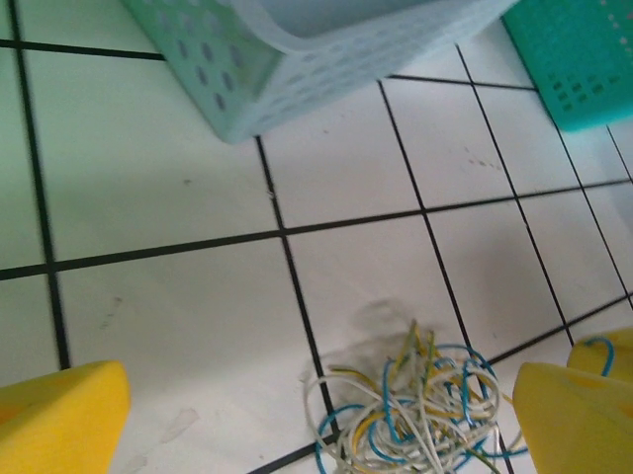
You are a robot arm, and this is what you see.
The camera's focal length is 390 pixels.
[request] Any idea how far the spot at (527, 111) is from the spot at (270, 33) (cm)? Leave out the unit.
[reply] 30.4
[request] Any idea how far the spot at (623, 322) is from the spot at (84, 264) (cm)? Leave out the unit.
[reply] 38.3
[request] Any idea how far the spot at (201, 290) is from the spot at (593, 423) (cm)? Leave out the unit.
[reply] 14.4
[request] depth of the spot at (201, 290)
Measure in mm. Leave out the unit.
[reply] 172
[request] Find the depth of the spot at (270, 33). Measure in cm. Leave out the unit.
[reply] 12.1
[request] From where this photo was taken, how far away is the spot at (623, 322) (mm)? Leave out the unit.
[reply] 315
